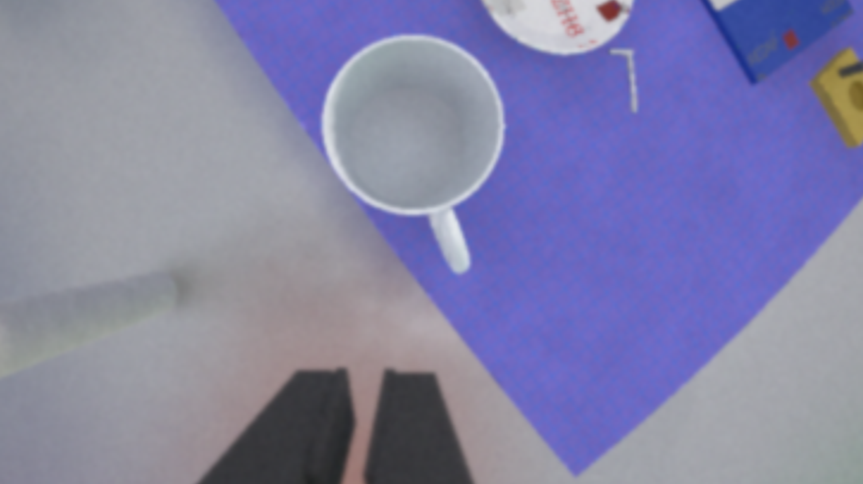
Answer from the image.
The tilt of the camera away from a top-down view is 5 degrees.
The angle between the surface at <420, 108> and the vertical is 90 degrees.
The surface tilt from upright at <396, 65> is 5 degrees.
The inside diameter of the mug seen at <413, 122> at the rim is 3.7 in.
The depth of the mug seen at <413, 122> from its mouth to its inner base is 3.5 in.
